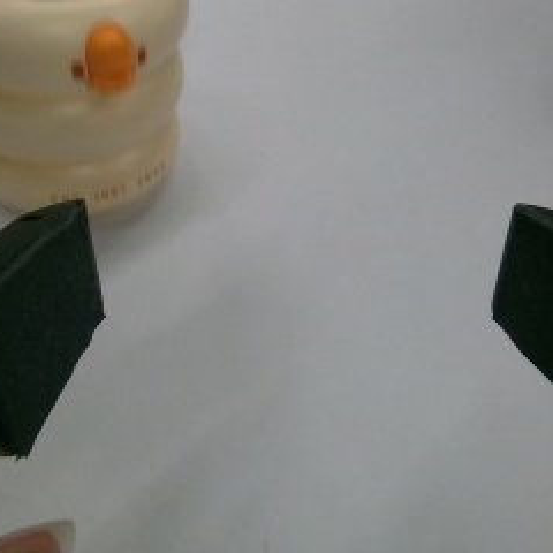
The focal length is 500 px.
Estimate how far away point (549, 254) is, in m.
0.087
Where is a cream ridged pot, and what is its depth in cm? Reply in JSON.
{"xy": [54, 109], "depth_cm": 16.2}
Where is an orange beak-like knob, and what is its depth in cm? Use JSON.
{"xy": [109, 56], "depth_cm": 15.4}
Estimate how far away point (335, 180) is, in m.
0.278
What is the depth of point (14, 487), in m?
0.166
